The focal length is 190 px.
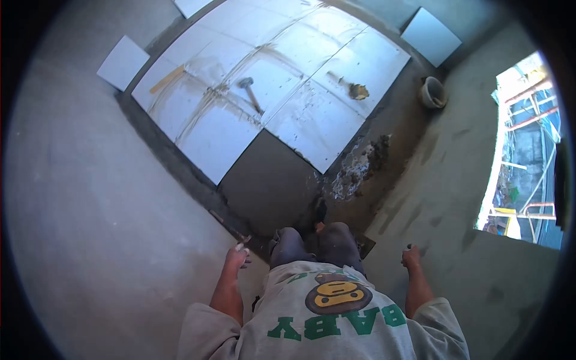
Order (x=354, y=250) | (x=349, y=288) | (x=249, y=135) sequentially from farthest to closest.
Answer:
1. (x=249, y=135)
2. (x=354, y=250)
3. (x=349, y=288)

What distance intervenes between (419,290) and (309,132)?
1.08 metres

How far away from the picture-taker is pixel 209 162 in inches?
46.96

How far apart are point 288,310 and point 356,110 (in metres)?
1.28

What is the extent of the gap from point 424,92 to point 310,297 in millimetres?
1649

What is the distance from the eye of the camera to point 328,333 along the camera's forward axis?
0.548 ft

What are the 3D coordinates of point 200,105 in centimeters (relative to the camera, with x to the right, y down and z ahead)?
(-66.6, -59.9, 120.5)

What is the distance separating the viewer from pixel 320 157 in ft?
3.86

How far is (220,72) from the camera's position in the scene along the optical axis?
120.1 cm

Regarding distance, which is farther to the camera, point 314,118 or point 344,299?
point 314,118

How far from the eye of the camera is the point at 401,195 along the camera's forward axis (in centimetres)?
101.8

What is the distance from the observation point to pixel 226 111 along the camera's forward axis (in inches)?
46.49

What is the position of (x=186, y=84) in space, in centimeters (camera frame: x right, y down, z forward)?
(-84.5, -82.6, 120.5)

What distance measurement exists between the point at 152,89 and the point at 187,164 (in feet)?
3.10

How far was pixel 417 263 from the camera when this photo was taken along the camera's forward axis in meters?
0.43

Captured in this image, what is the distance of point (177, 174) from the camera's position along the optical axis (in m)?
1.20

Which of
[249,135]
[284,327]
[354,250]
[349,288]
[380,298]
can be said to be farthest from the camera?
[249,135]

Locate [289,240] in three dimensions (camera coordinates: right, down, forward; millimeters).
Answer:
(4, 218, 699)

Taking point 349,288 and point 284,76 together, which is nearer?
point 349,288

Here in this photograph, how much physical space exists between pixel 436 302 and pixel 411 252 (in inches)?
11.36

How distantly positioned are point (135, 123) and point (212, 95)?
34.26 inches

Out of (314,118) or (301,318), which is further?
(314,118)

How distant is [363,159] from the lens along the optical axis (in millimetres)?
1202
